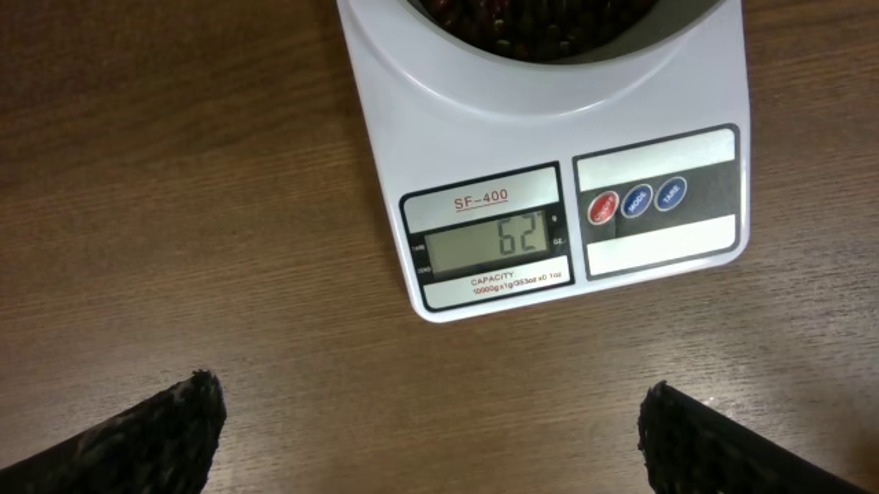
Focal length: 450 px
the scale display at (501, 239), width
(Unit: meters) About 0.018 meters.
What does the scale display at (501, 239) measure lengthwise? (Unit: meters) About 0.052 meters.
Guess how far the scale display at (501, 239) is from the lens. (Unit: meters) About 0.194 meters.
